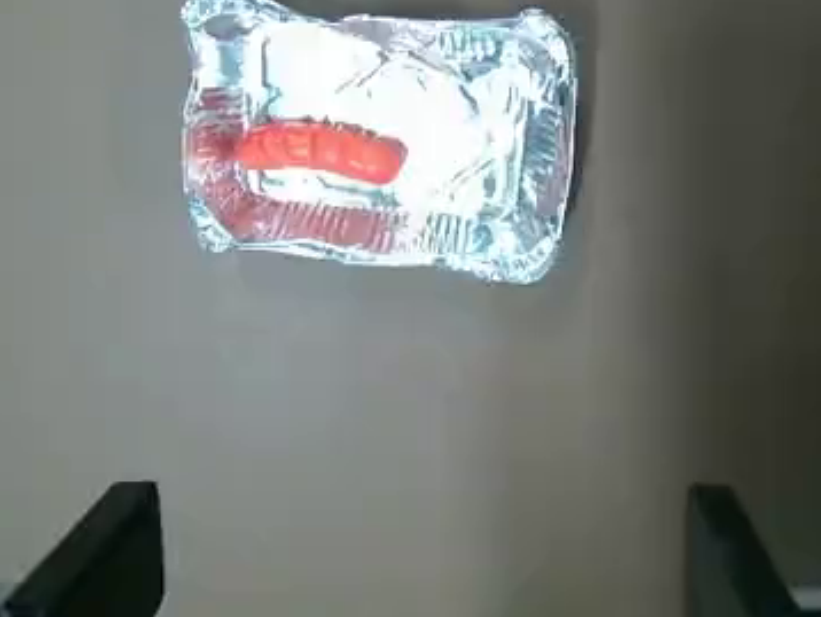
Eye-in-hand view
the wrinkled aluminum foil pan at (507, 163) horizontal side vs hand:
right
the red-orange sausages at (322, 152) vertical misalignment, end effector frame:
3.6 cm up
L/R of the red-orange sausages at (322, 152) w.r.t. gripper:
left
axial distance tip to the red-orange sausages at (322, 152):
39.2 cm
Vertical end effector aim correction toward the wrinkled aluminum foil pan at (507, 163) (wrist cam):
up
